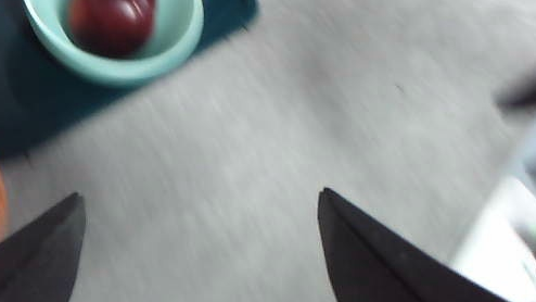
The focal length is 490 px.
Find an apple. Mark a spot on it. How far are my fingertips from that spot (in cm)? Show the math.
Where the fingertips would meet: pixel (207, 204), depth ≈ 12.3 cm
Apple: pixel (112, 4), depth ≈ 33.3 cm
Forward = object depth − fingertip depth = 33.3 − 12.3 = 21.0 cm
Right of the fingertips ≈ -6.3 cm
Down from the fingertips ≈ -8.5 cm
Total distance = √(forward² + right² + down²) = √(21.0² + (-6.3)² + (-8.5)²) = 23.5 cm
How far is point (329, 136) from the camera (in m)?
0.423
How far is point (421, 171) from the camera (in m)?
0.446
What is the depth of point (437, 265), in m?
0.085
